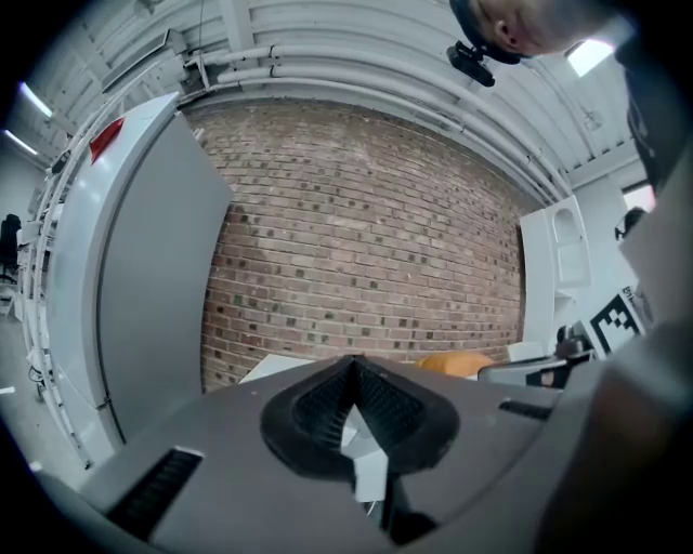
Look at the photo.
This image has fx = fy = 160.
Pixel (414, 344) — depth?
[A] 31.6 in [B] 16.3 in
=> A
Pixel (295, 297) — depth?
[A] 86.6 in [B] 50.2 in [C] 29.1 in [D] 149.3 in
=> C
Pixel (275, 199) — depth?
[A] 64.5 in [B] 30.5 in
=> B
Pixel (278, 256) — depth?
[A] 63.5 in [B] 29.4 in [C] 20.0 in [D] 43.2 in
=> B
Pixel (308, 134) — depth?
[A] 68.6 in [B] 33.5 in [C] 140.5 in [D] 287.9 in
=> B
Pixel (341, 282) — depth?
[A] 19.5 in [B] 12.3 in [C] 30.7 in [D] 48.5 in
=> C
